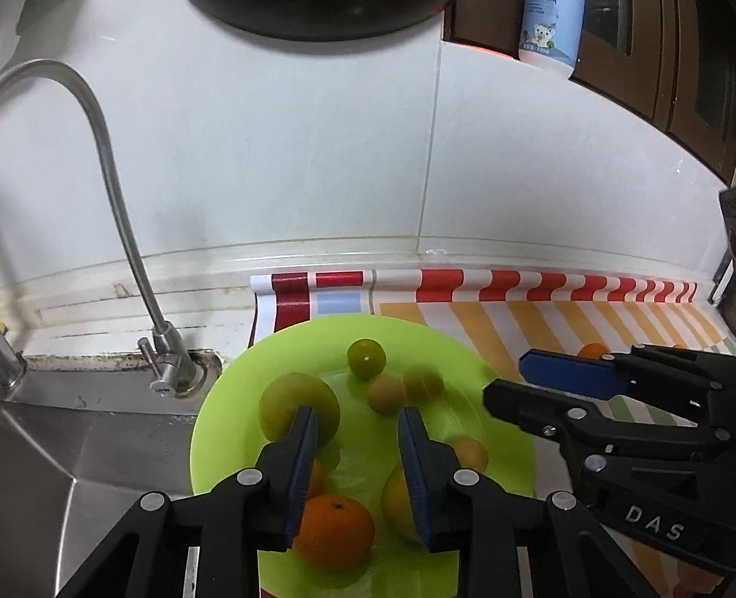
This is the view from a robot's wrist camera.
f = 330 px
What is the depth value of pixel (138, 220)? 9.9 inches.
Range to the small green fruit at pixel (365, 357)? 9.1 inches.
From the camera's point of view, is pixel (195, 445) more than 4 inches away? (Y/N) Y.
Quick one: depth of pixel (579, 474)? 2.8 inches.
Which is the far one, pixel (197, 112) or the curved faucet at pixel (108, 182)? Pixel (197, 112).
Where along the depth axis is the lime green plate at pixel (361, 580), counting from the camera? 4.8 inches.
